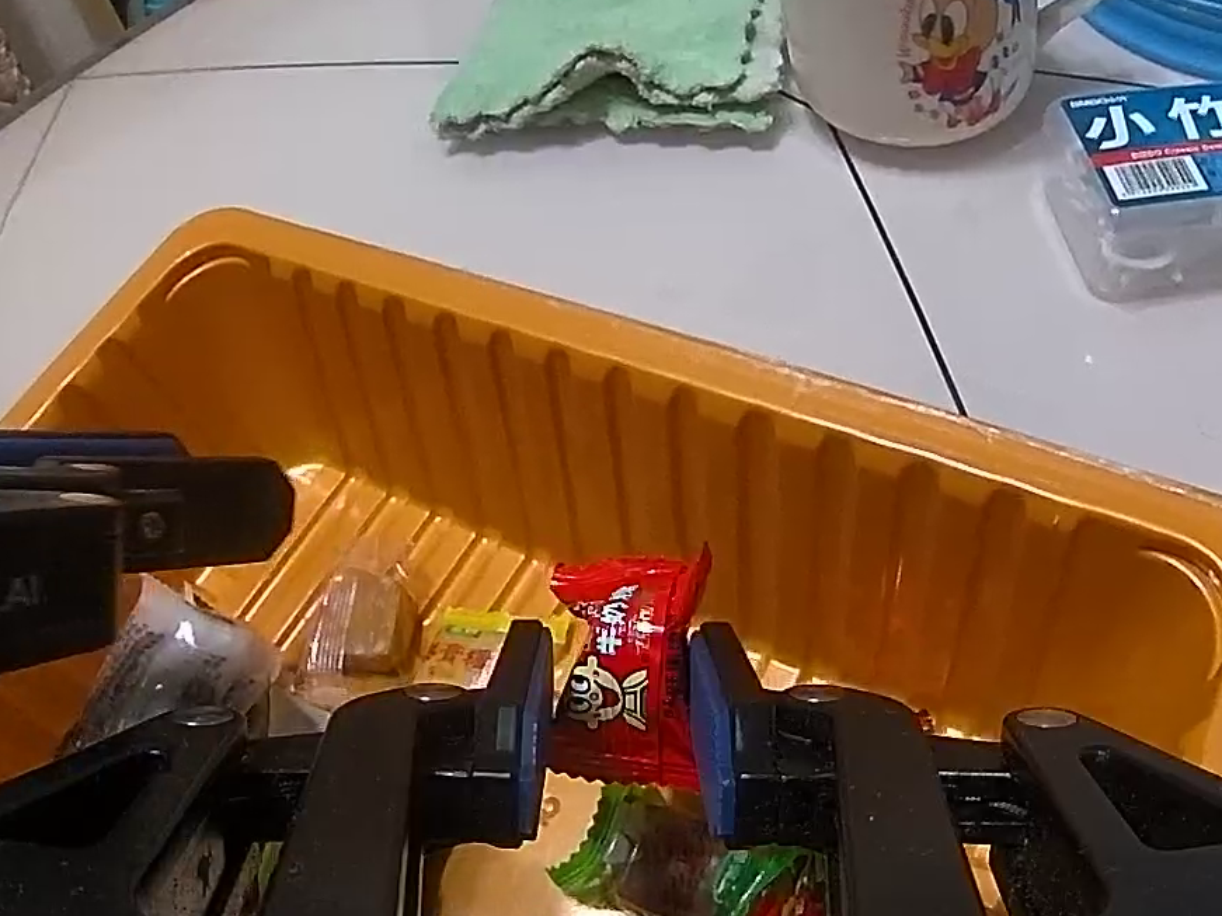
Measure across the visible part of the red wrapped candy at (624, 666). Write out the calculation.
True size: about 3.2 cm
Opposite edges: (618, 781), (631, 557)
Apparent size = sqrt((631 - 618)^2 + (781 - 557)^2) = 224 px
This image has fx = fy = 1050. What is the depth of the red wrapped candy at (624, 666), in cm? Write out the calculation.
Depth = focal length * true size / apparent size = 1050 * 3.2 / 224 = 15.0 cm
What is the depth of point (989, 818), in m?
0.083
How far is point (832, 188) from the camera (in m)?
0.320
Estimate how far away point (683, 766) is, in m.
0.135
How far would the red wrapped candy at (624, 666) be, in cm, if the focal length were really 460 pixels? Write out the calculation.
Depth = focal length * true size / apparent size = 460 * 3.2 / 224 = 6.6 cm
